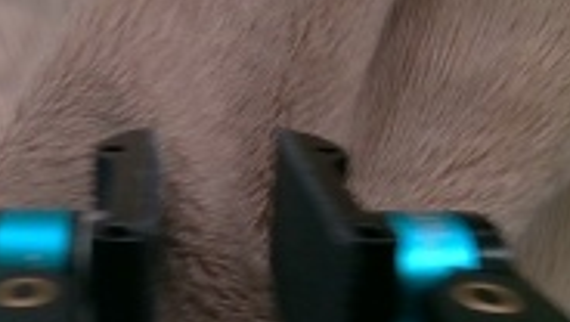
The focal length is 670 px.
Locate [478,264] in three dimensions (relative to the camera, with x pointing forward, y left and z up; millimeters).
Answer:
(82, -21, -12)

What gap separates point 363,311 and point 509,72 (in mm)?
70

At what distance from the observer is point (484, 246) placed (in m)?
0.084

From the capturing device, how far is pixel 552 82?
12.9 centimetres

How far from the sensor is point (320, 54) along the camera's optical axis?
12.4cm

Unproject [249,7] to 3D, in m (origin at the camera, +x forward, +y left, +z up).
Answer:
(0.121, 0.007, 0.027)

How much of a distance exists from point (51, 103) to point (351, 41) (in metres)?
0.055

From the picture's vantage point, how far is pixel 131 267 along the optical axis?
75 millimetres

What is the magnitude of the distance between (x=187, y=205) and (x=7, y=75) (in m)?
0.080

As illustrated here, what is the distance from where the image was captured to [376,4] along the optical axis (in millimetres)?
128

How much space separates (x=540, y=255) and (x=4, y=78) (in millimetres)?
130

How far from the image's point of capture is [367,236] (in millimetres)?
80

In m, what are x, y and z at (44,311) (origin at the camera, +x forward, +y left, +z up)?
(0.064, 0.024, -0.015)

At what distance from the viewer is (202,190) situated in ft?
0.362

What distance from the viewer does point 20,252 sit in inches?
2.96

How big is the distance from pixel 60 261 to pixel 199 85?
49 mm

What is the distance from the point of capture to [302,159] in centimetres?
9.8
